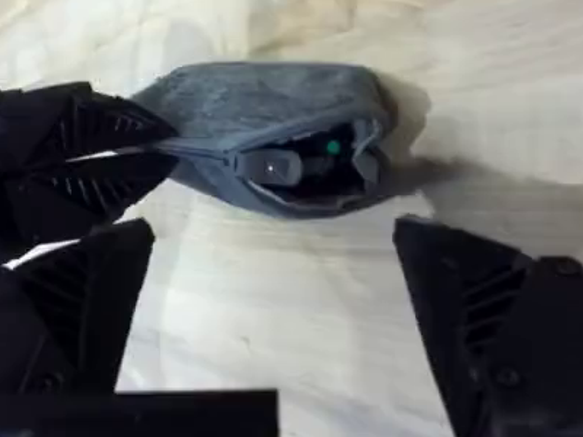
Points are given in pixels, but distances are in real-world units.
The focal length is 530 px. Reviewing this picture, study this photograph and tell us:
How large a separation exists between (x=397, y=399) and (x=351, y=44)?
21.2 cm

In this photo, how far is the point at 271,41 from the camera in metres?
0.351

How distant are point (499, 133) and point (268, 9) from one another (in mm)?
176

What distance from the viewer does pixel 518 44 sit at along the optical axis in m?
0.244

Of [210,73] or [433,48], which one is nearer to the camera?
[433,48]

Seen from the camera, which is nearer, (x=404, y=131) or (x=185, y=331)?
(x=404, y=131)

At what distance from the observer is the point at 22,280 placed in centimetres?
14.5

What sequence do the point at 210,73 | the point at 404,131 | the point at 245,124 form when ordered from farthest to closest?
the point at 210,73
the point at 404,131
the point at 245,124

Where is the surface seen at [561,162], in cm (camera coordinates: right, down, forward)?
(11.9, -2.5, 24.0)

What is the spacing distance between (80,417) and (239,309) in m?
0.324

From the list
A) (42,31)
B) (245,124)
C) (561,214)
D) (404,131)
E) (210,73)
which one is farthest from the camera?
(42,31)

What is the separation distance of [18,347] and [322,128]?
0.172 meters

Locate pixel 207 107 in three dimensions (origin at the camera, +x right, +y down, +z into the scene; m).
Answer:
(-0.048, -0.063, 0.298)

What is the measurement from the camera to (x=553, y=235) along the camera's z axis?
248mm

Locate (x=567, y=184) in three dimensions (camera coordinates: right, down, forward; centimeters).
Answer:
(12.1, -1.5, 23.9)

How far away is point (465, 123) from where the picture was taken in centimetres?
26.8

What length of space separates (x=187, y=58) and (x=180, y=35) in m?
0.022

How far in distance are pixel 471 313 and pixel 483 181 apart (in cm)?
14.3

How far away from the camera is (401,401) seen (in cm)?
32.4

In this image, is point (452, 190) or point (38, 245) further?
point (38, 245)

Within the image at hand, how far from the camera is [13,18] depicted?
662mm

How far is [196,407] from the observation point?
0.100 m

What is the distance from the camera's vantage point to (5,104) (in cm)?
27.8
